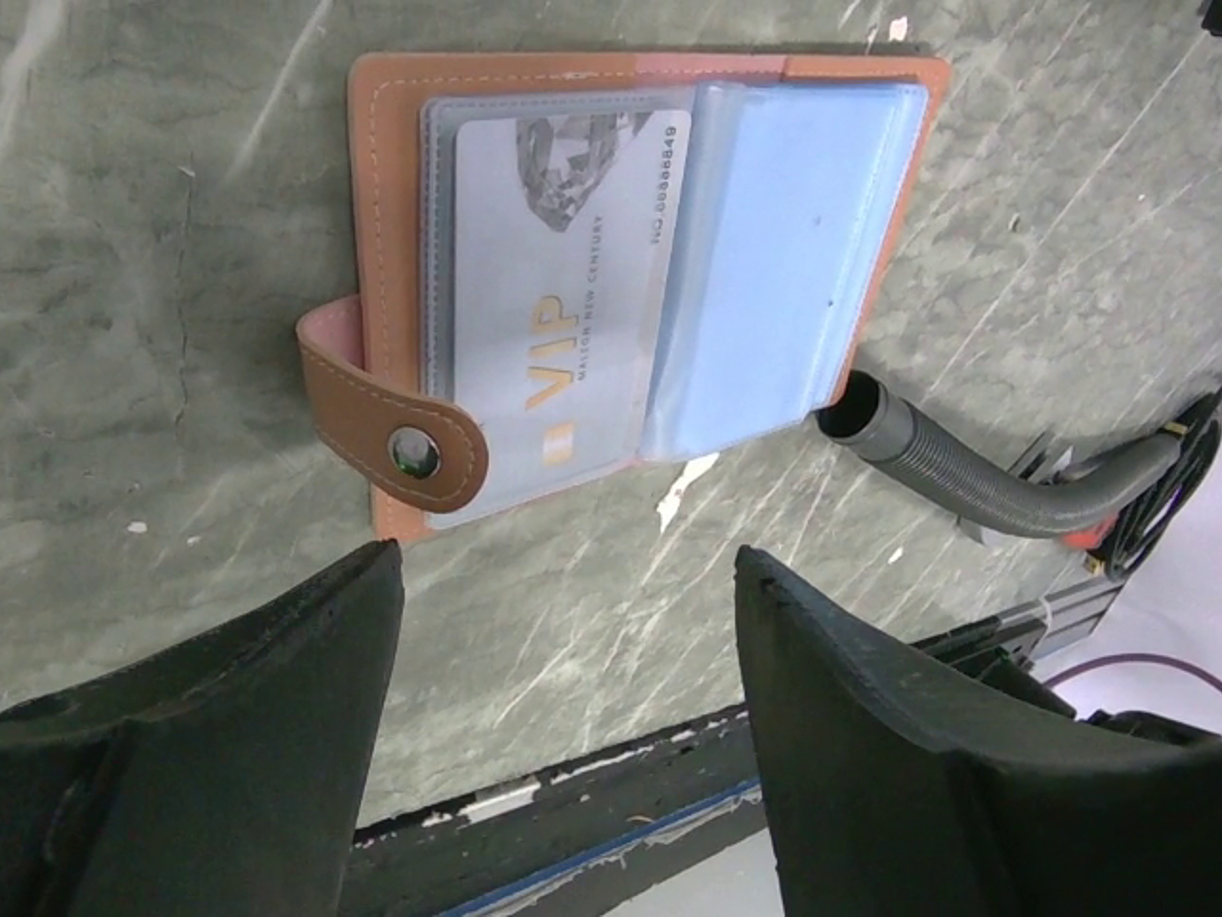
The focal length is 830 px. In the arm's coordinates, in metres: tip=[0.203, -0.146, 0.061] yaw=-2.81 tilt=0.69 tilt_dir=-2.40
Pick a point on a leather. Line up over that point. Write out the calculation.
Leather: at (361, 390)
Where the gripper would land: (426, 427)
Error right in the image ≈ -0.022 m
Error up in the image ≈ 0.030 m
Image right, in the arm's axes = (cos(yaw), sin(yaw)) = (cos(-2.81), sin(-2.81)) = (-0.946, -0.326)
Image up, in the arm's axes = (-sin(yaw), cos(yaw)) = (0.326, -0.946)
Move = error right · image right + error up · image up = -0.022 · (-0.946, -0.326) + 0.030 · (0.326, -0.946) = (0.031, -0.021) m
Target = tip + move = (0.203, -0.146) + (0.031, -0.021) = (0.234, -0.167) m
Length of the move = √(0.031² + (-0.021)²) = 0.037 m
Lined up already (within 0.02 m)? 0.037 ≥ 0.02, so no
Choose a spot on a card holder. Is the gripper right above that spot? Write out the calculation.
Card holder: at (413, 440)
Where the gripper would land: (426, 427)
Error right in the image ≈ -0.019 m
Error up in the image ≈ 0.025 m
Image right, in the arm's axes = (cos(yaw), sin(yaw)) = (cos(-2.81), sin(-2.81)) = (-0.946, -0.326)
Image up, in the arm's axes = (-sin(yaw), cos(yaw)) = (0.326, -0.946)
Move = error right · image right + error up · image up = -0.019 · (-0.946, -0.326) + 0.025 · (0.326, -0.946) = (0.026, -0.017) m
Target = tip + move = (0.203, -0.146) + (0.026, -0.017) = (0.229, -0.163) m
Length of the move = √(0.026² + (-0.017)²) = 0.031 m
Lined up (within 0.02 m)? 0.031 ≥ 0.02, so no
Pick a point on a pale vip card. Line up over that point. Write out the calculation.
Pale vip card: at (569, 176)
Where the gripper would land: (426, 427)
Error right in the image ≈ 0.031 m
Error up in the image ≈ 0.054 m
Image right, in the arm's axes = (cos(yaw), sin(yaw)) = (cos(-2.81), sin(-2.81)) = (-0.946, -0.326)
Image up, in the arm's axes = (-sin(yaw), cos(yaw)) = (0.326, -0.946)
Move = error right · image right + error up · image up = 0.031 · (-0.946, -0.326) + 0.054 · (0.326, -0.946) = (-0.012, -0.061) m
Target = tip + move = (0.203, -0.146) + (-0.012, -0.061) = (0.191, -0.207) m
Length of the move = √((-0.012)² + (-0.061)²) = 0.062 m
Lined up already (within 0.02 m)? 0.062 ≥ 0.02, so no
